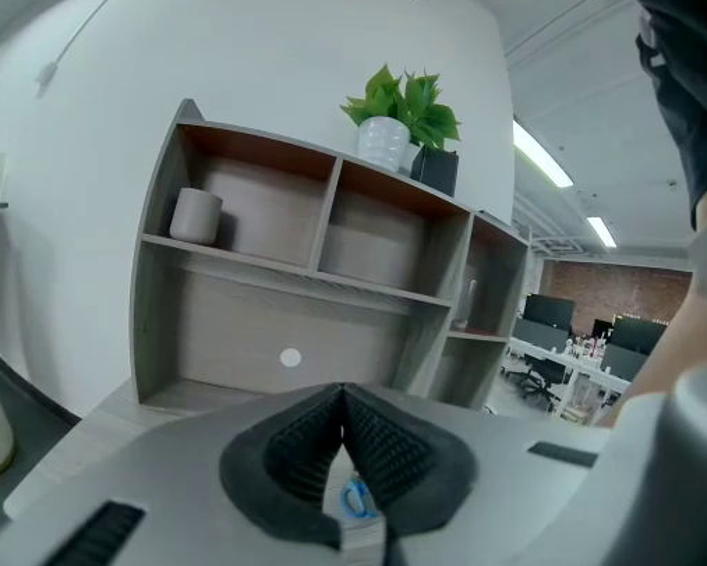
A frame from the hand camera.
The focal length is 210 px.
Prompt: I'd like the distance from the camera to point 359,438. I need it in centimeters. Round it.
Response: approximately 9 centimeters

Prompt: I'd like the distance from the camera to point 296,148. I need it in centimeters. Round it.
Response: approximately 32 centimeters

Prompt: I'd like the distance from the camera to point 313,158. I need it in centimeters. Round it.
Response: approximately 34 centimeters

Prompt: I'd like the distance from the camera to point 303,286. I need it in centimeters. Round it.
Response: approximately 45 centimeters

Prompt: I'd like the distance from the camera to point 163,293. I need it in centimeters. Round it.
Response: approximately 34 centimeters

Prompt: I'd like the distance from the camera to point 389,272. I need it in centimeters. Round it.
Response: approximately 53 centimeters

